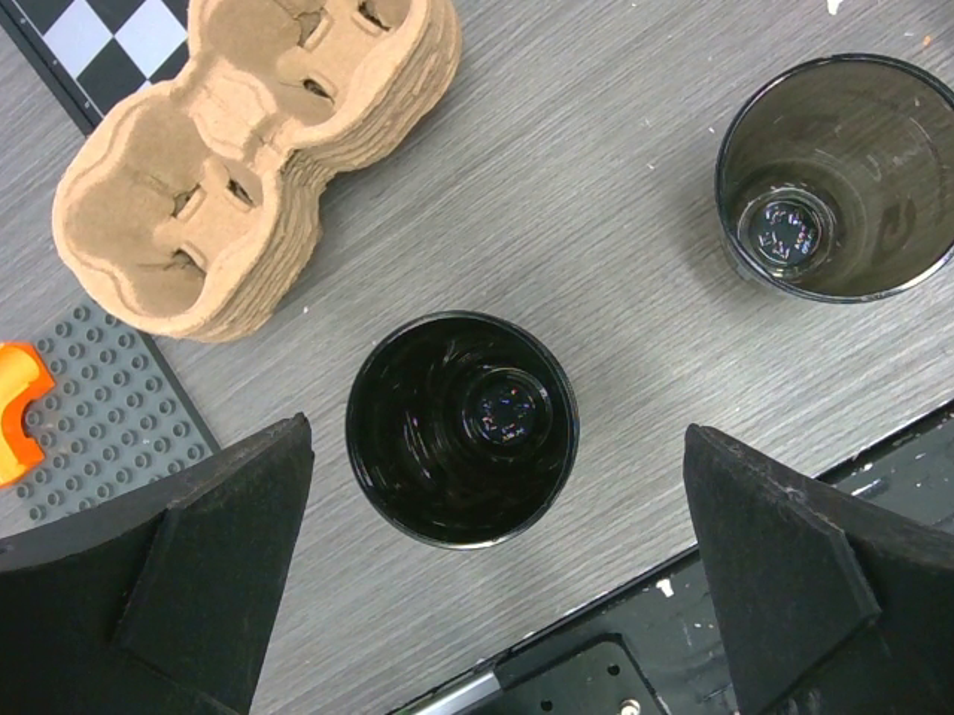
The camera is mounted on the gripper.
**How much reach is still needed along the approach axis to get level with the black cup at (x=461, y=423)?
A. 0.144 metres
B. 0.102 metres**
B

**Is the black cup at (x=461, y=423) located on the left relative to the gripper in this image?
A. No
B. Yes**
B

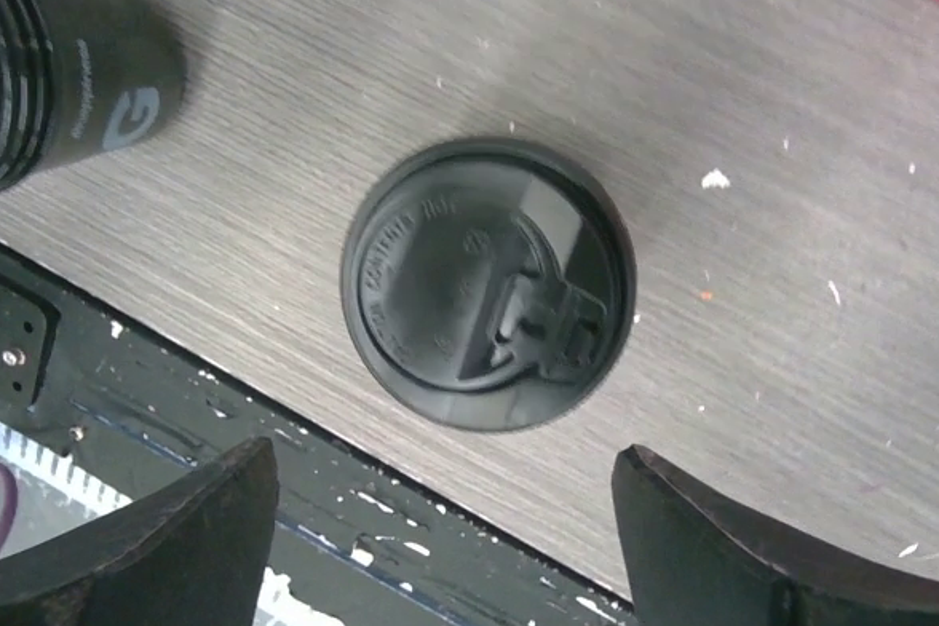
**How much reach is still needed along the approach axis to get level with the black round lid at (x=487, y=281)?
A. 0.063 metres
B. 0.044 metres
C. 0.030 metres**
A

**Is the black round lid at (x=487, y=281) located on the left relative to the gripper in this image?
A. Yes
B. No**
B

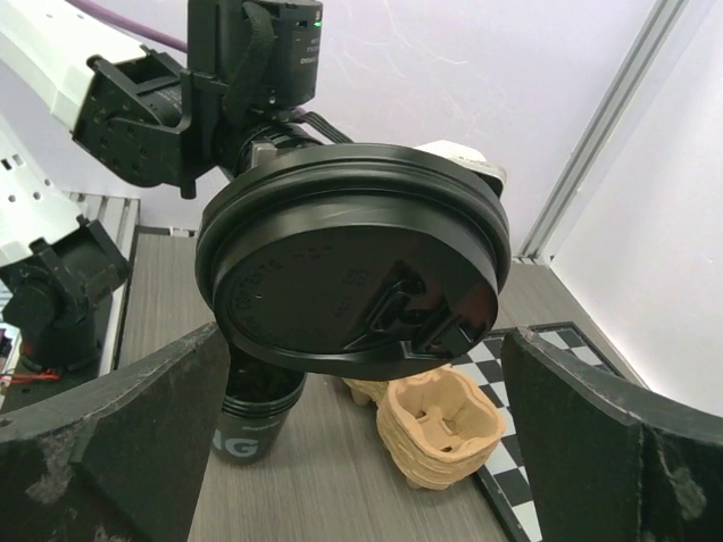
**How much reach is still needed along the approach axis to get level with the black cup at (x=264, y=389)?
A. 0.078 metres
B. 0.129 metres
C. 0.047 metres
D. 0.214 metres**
B

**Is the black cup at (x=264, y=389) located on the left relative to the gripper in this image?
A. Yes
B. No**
A

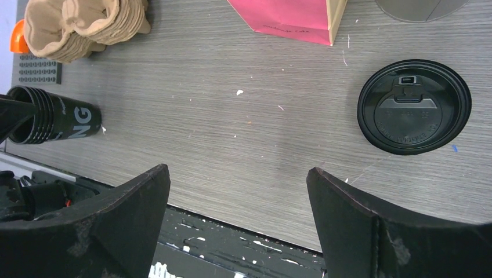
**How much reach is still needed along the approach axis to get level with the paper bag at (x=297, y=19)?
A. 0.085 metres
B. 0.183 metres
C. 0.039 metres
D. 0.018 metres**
B

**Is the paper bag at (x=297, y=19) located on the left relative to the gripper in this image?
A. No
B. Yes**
A

